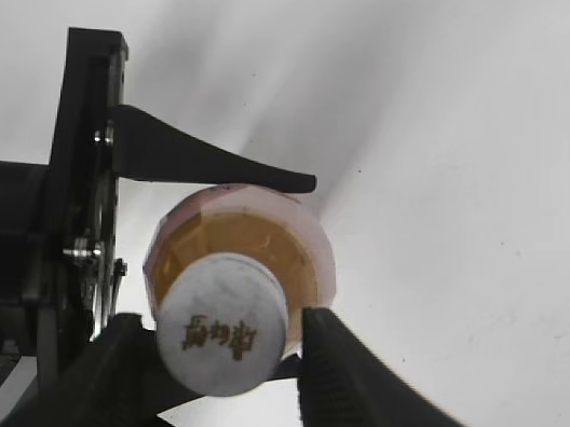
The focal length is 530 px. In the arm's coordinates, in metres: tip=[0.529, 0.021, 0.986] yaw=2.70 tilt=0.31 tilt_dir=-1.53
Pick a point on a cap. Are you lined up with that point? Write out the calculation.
Cap: pixel (222, 338)
Where the gripper would land: (221, 350)
Error right in the image ≈ 0.002 m
Error up in the image ≈ 0.008 m
Image right, in the arm's axes = (cos(yaw), sin(yaw)) = (cos(2.70), sin(2.70)) = (-0.904, 0.427)
Image up, in the arm's axes = (-sin(yaw), cos(yaw)) = (-0.427, -0.904)
Move = error right * image right + error up * image up = 0.002 * (-0.904, 0.427) + 0.008 * (-0.427, -0.904) = (-0.005, -0.006) m
New position = tip + move = (0.529, 0.021) + (-0.005, -0.006) = (0.524, 0.015) m
Distance to move = sqrt((-0.005)^2 + (-0.006)^2) = 0.008 m
Lined up (within 0.02 m)? 0.008 < 0.02, so yes
